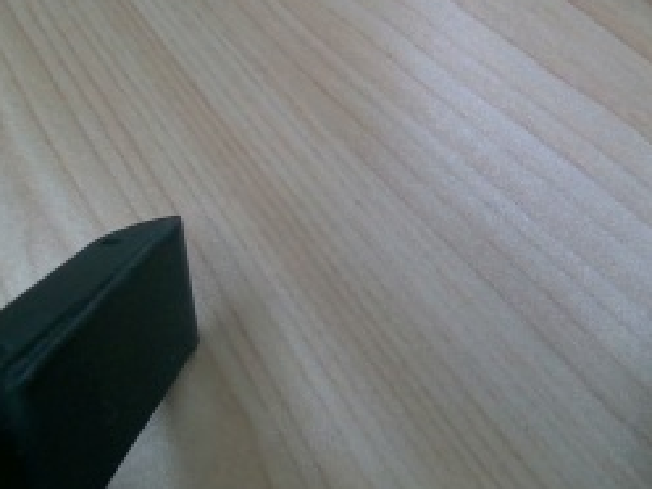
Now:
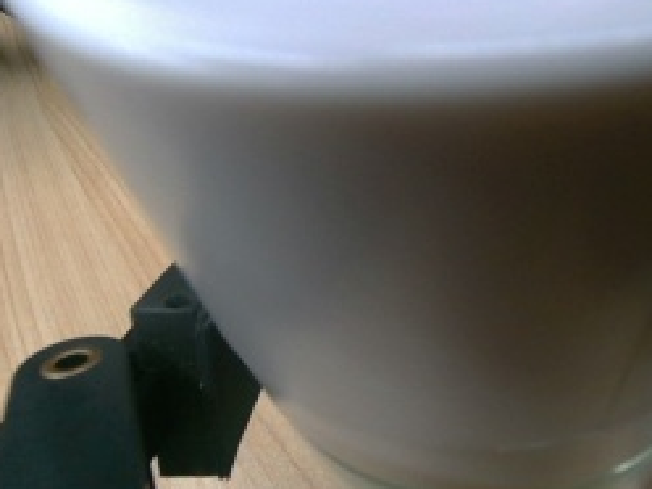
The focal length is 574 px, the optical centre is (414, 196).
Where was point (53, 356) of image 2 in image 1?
on the gripper
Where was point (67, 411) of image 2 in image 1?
on the gripper
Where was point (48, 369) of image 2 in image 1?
on the gripper
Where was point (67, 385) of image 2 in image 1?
on the gripper
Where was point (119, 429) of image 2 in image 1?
on the gripper
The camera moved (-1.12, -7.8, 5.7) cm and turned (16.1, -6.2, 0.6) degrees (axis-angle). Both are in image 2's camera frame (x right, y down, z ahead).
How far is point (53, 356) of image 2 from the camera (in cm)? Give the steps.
Match in image 1: it moves with the camera, so can't triangulate
Depth by eye ≈ 6.4 cm
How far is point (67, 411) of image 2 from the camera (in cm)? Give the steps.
Match in image 1: it moves with the camera, so can't triangulate
Depth by eye ≈ 5.6 cm
